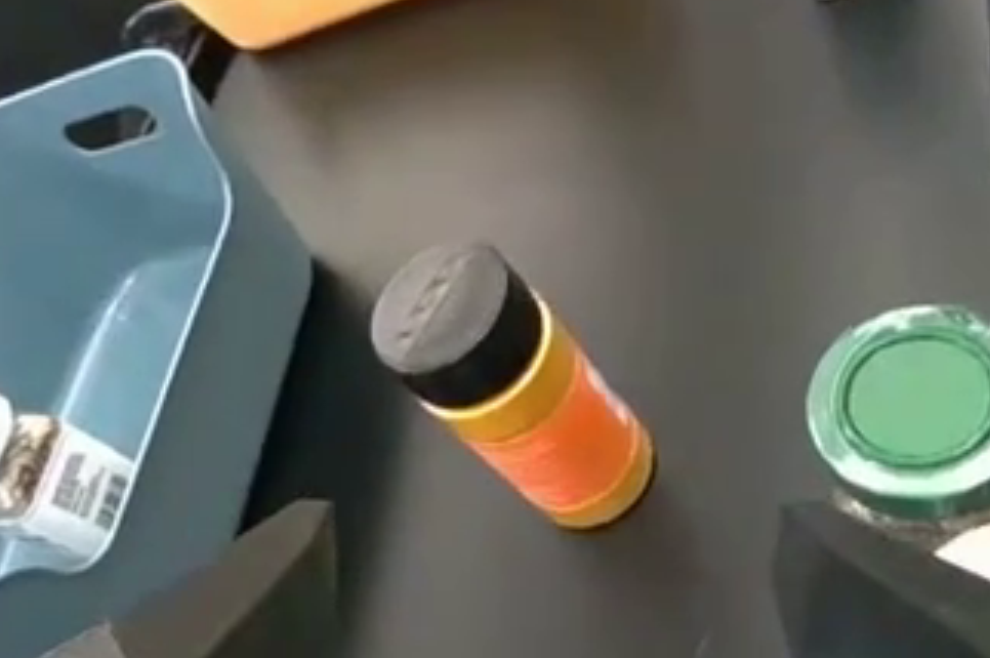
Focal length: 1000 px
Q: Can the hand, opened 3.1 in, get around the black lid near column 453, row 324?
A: yes
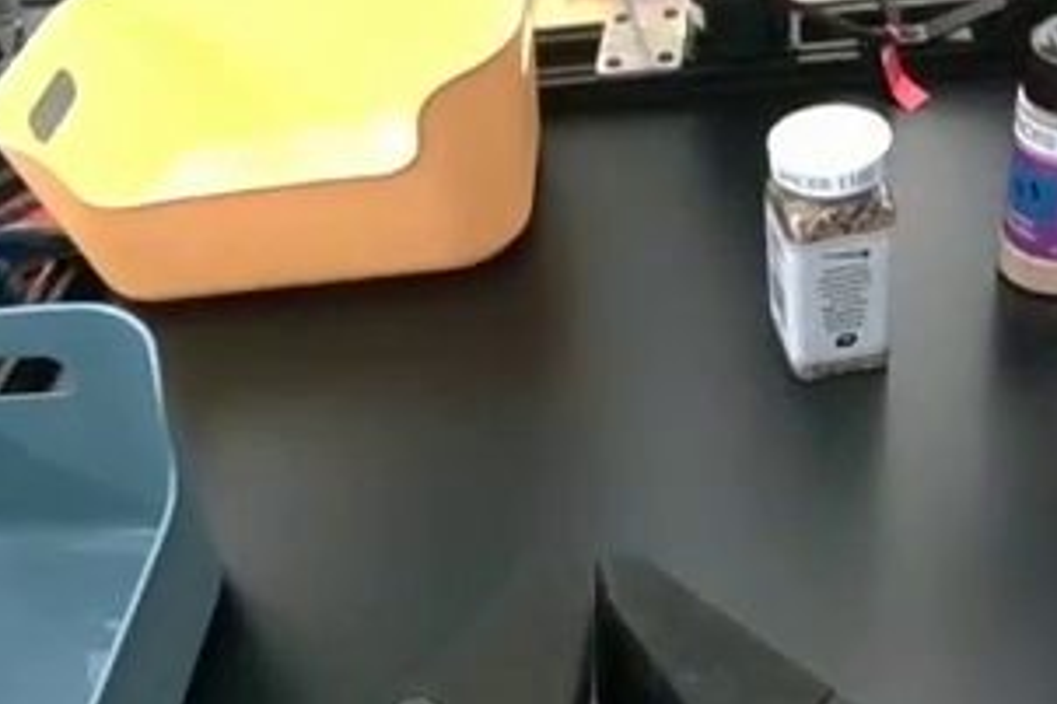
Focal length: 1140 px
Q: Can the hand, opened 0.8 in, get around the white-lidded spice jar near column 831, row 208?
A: no
